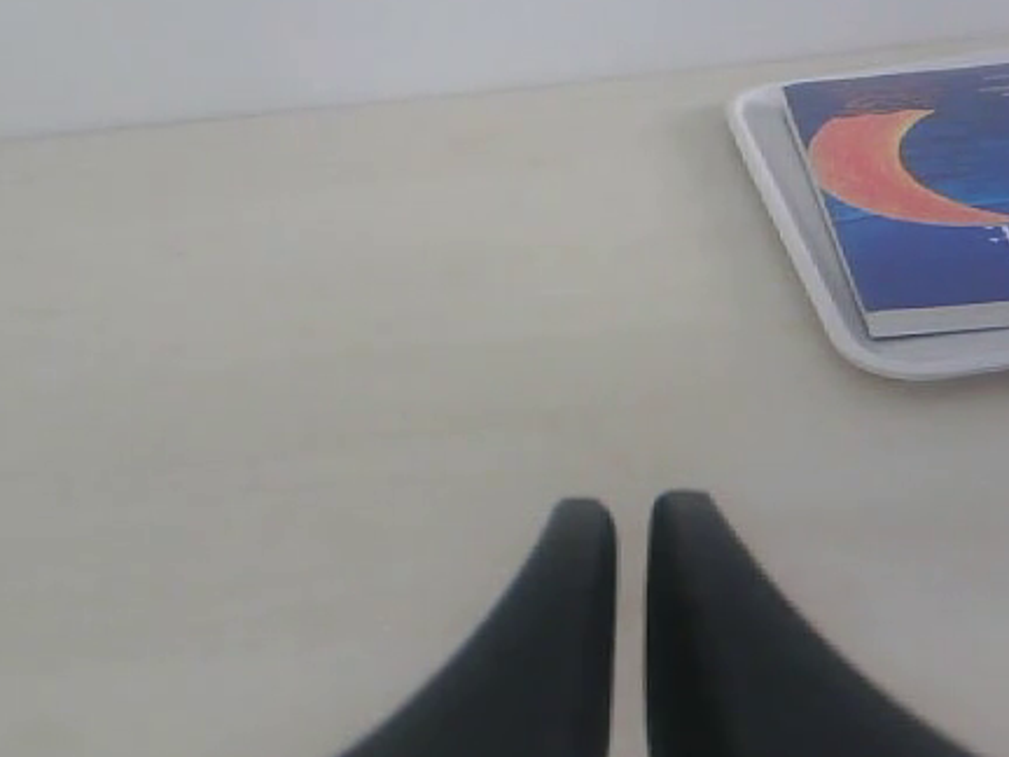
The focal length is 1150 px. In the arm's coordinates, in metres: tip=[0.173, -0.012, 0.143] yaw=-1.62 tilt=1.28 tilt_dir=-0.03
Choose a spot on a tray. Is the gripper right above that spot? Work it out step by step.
Tray: pixel (788, 225)
Going straight down, the gripper lands: below the picture
Gap right in the picture ≈ 0.054 m
Gap up in the picture ≈ 0.348 m
Picture right, in the arm's axes = (cos(yaw), sin(yaw)) = (cos(-1.62), sin(-1.62)) = (-0.049, -0.999)
Picture up, in the arm's axes = (-sin(yaw), cos(yaw)) = (0.999, -0.049)
Move = gap right × picture right + gap up × picture up = 0.054 × (-0.049, -0.999) + 0.348 × (0.999, -0.049) = (0.345, -0.071) m
Goal = tip + move = (0.173, -0.012) + (0.345, -0.071) = (0.518, -0.083) m
Length of the move = √(0.345² + (-0.071)²) = 0.352 m
Lined up (within 0.02 m)? 0.352 ≥ 0.02, so no
